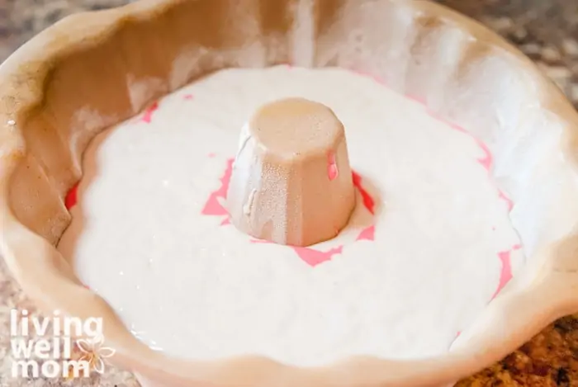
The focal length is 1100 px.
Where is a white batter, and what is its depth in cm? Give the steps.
Pixel: (270, 280)
Opposite edges: (75, 218), (518, 241)
Size in pixels = √((518 - 75)² + (241 - 218)²) = 444 px
Physical size ≈ 19.0 cm
Distance = focal length · physical size / size in pixels = 1100 · 19.0 / 444 = 47.1 cm
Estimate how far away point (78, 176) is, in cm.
49.8
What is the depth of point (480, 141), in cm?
52.7
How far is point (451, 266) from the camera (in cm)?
46.5
